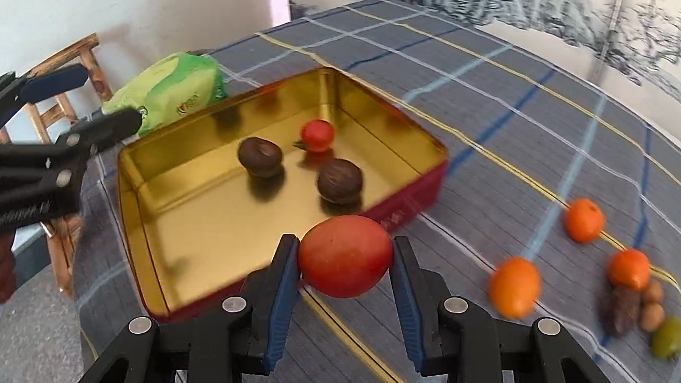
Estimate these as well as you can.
Q1. After the small red fruit near x=317, y=135 and the orange fruits trade places, the small red fruit near x=317, y=135 ends up on which side of where it started in the image, left or right?
(A) left
(B) right
A1. (B) right

Q2. Suppose the image is a map with north at the bottom. Is the orange fruits north of the small red fruit near x=317, y=135?
(A) yes
(B) no
A2. (A) yes

Q3. If the orange fruits were pushed toward the left edge of the photo, would it get horizontally farther from the small red fruit near x=317, y=135?
(A) no
(B) yes
A3. (A) no

Q4. A time-of-flight sensor at the camera times light round trips. Which gives the shorter round trip: the orange fruits or the small red fruit near x=317, y=135?
(A) the orange fruits
(B) the small red fruit
A4. (A) the orange fruits

